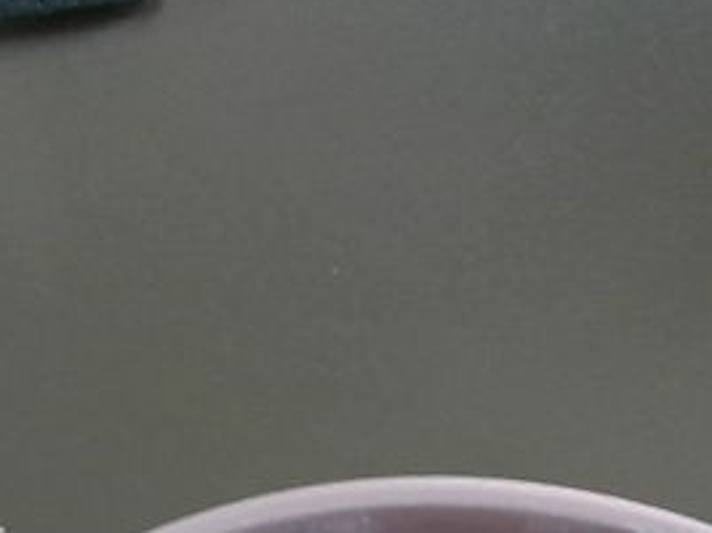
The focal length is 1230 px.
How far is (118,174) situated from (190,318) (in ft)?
0.114

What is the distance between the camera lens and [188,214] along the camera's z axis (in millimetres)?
262

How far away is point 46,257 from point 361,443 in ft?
0.259

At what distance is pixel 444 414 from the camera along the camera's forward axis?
0.252 metres

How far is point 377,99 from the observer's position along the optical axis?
0.850ft

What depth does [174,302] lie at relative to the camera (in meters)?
0.261

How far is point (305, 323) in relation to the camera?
0.257m

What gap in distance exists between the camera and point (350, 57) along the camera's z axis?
26.0cm

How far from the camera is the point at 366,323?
10.05 inches

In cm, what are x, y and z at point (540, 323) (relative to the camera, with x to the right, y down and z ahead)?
(3.7, 1.2, 25.1)

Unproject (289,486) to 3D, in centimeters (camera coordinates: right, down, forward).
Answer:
(-1.4, 4.6, 25.5)

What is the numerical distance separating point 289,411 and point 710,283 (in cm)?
8.9

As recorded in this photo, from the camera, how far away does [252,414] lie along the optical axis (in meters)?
0.257

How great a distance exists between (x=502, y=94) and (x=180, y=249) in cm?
7.5

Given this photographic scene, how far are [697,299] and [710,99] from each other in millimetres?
40

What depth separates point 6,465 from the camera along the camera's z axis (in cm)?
26.2

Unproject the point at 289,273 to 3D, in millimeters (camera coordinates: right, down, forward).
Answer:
(-14, 1, 258)

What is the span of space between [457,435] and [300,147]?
0.224 feet
